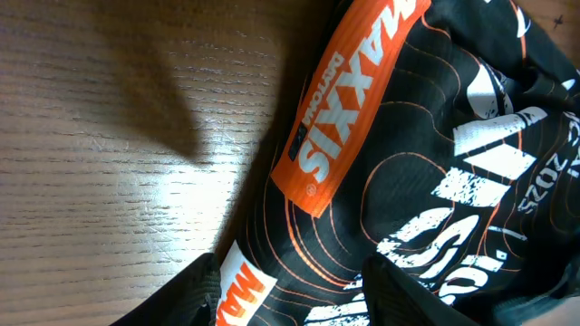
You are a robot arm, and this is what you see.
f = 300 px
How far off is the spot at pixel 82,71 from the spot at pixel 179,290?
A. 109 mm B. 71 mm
B
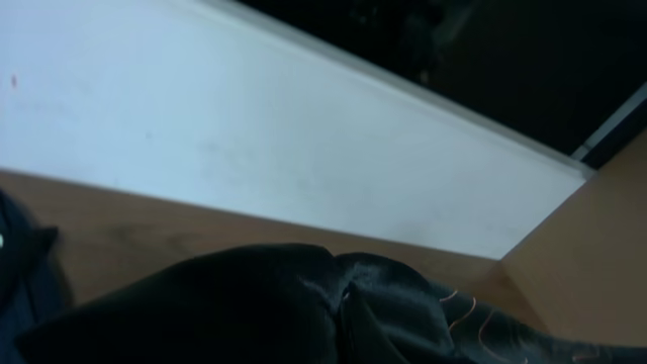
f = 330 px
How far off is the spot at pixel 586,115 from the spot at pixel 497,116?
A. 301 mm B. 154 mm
A
